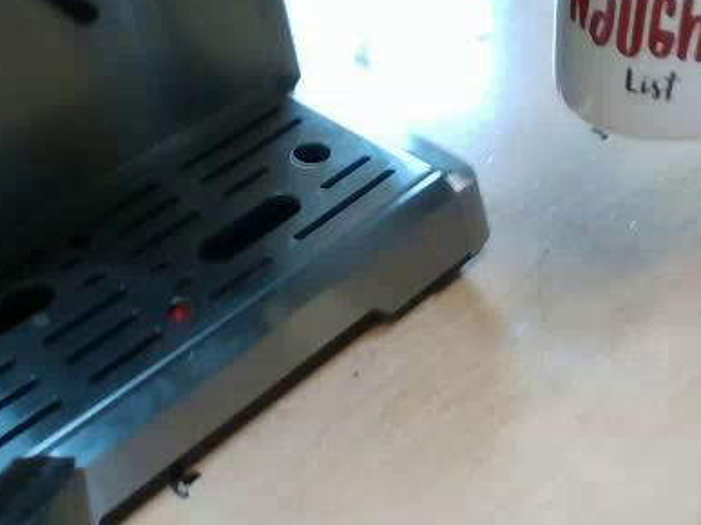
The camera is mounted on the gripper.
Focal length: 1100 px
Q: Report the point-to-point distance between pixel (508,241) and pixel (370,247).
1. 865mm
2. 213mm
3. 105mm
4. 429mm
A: 3
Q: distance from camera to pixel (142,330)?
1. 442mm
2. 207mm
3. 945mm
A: 1
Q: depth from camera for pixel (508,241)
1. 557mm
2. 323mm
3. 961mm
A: 1
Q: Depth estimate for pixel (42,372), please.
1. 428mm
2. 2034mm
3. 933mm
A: 1
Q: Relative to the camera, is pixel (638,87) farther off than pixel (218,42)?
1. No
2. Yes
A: 1
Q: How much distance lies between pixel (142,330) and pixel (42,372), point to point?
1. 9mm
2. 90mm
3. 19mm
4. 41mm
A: 4
